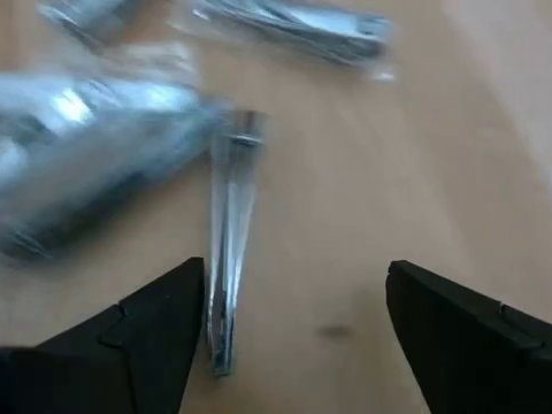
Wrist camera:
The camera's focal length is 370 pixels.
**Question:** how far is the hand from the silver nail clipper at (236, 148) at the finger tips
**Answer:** approximately 1.8in

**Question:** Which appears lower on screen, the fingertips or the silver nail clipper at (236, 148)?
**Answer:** the fingertips

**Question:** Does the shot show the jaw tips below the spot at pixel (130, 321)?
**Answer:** no

